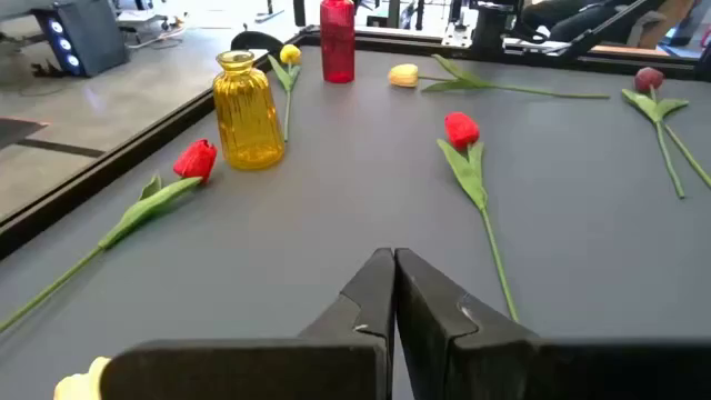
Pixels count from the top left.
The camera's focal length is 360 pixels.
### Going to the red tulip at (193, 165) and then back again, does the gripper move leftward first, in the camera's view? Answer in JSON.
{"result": "yes"}

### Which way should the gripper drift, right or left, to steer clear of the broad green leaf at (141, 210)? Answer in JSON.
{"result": "right"}

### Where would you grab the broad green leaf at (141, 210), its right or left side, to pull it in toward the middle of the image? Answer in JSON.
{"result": "right"}

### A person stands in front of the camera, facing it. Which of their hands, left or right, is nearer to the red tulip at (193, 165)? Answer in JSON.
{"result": "right"}

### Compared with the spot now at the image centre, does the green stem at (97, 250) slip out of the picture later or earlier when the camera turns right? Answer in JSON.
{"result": "earlier"}

